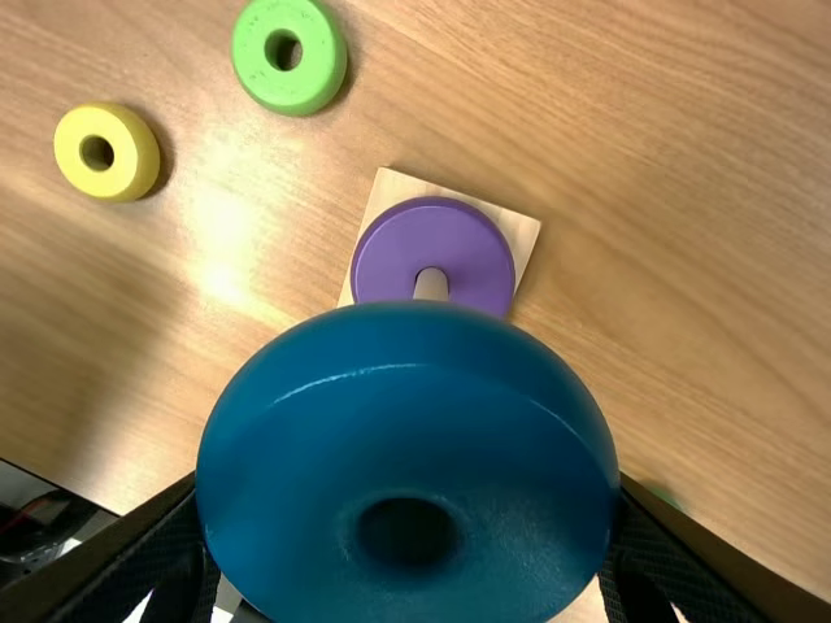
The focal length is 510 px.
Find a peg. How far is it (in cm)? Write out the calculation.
Position in the image: (431, 283)
Opposite edges: (415, 283), (447, 285)
Apparent size = √((447 − 415)² + (285 − 283)²) = 32 px
Real size ≈ 1.4 cm
Distance = focal length × real size / apparent size = 510 × 1.4 / 32 = 22.3 cm
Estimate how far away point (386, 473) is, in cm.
7.6
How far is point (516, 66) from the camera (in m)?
0.240
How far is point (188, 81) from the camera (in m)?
0.251
